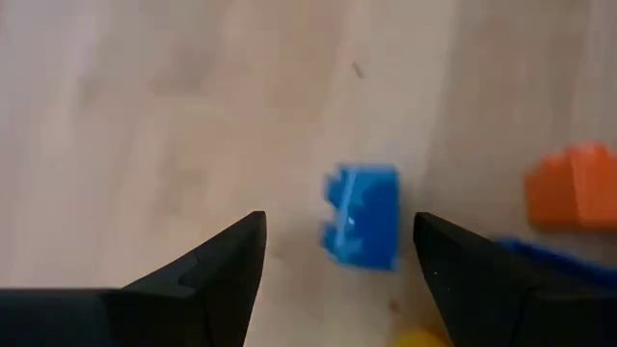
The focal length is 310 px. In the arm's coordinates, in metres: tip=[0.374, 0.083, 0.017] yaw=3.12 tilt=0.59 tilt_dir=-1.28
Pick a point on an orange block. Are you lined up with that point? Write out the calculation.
Orange block: pixel (574, 186)
Spot straight below the gripper: (340, 231)
Gap right in the image ≈ 0.070 m
Gap up in the image ≈ 0.012 m
Image right, in the arm's axes = (cos(yaw), sin(yaw)) = (cos(3.12), sin(3.12)) = (-1.000, 0.022)
Image up, in the arm's axes = (-sin(yaw), cos(yaw)) = (-0.022, -1.000)
Move = gap right × image right + gap up × image up = 0.070 × (-1.000, 0.022) + 0.012 × (-0.022, -1.000) = (-0.070, -0.010) m
New position = tip + move = (0.374, 0.083) + (-0.070, -0.010) = (0.304, 0.073) m
Distance to move = √((-0.070)² + (-0.010)²) = 0.071 m
Lined up (within 0.02 m)? 0.071 ≥ 0.02, so no
